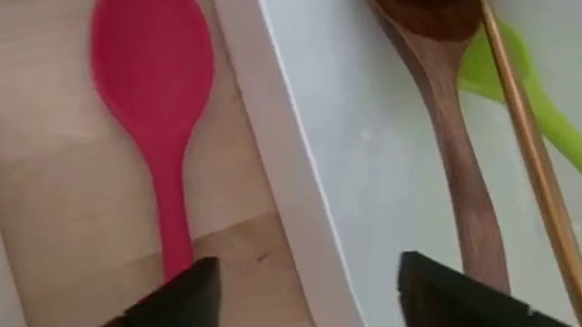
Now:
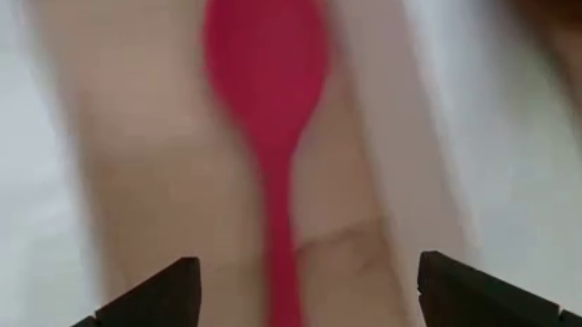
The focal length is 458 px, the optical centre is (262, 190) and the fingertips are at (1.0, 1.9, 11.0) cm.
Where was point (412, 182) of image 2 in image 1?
[293, 177]
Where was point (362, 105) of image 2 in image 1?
[249, 105]
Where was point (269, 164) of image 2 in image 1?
[161, 164]
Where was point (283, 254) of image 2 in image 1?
[181, 252]
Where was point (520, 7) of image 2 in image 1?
[379, 17]
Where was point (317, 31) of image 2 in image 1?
[203, 38]
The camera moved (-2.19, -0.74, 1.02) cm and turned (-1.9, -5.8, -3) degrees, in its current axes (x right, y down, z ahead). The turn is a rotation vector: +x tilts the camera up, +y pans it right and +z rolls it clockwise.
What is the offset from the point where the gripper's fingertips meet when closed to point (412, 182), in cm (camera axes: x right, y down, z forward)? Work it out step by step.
Same point in image 1: (293, 177)
Lens distortion: small
With the camera's turn undone = (293, 177) rotated by (1.9, 5.8, 3) degrees = (341, 164)
Parallax in x = 341 - 412 = -71 px
Pixels from centre = 341 - 262 = 79 px
Depth = (focal length * move right - pixels from centre * move ahead) / parallax = (458 * (-2.19) - 79 * 1.02) / (-71) = (-1003.02 - 80.58) / (-71) = -1083.6 / (-71) = 15.3 cm
Right of the camera = (x - centre x) * depth / focal length = (412 - 262) * 15.3 / 458 = 5.0 cm
Down from the camera = (y - centre y) * depth / focal length = (182 - 190) * 15.3 / 458 = -0.3 cm
From the fingertips = (right, down, depth) - fingertips = (5.0, -0.3, 15.3) - (1.0, 1.9, 11.0) = (4.0, -2.2, 4.3) cm
Would the fingertips close on that exact spot? no
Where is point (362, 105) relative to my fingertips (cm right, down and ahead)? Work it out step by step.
Same point in image 1: (249, 105)
Lens distortion: small
With the camera's turn undone = (249, 105) rotated by (1.9, 5.8, 3) degrees = (300, 90)
Parallax in x = 300 - 362 = -62 px
Pixels from centre = 300 - 262 = 38 px
Depth = (focal length * move right - pixels from centre * move ahead) / parallax = (458 * (-2.19) - 38 * 1.02) / (-62) = (-1003.02 - 38.76) / (-62) = -1041.78 / (-62) = 16.8 cm
Right of the camera = (x - centre x) * depth / focal length = (362 - 262) * 16.8 / 458 = 3.7 cm
Down from the camera = (y - centre y) * depth / focal length = (105 - 190) * 16.8 / 458 = -3.1 cm
From the fingertips = (right, down, depth) - fingertips = (3.7, -3.1, 16.8) - (1.0, 1.9, 11.0) = (2.7, -5.0, 5.8) cm
Would the fingertips close on that exact spot? no
